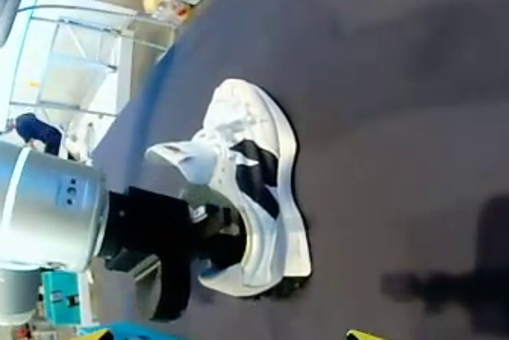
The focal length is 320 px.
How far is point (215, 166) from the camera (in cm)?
34.4
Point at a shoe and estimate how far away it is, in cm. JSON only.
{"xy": [241, 155], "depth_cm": 36.1}
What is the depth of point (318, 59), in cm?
35.8
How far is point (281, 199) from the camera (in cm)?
37.1
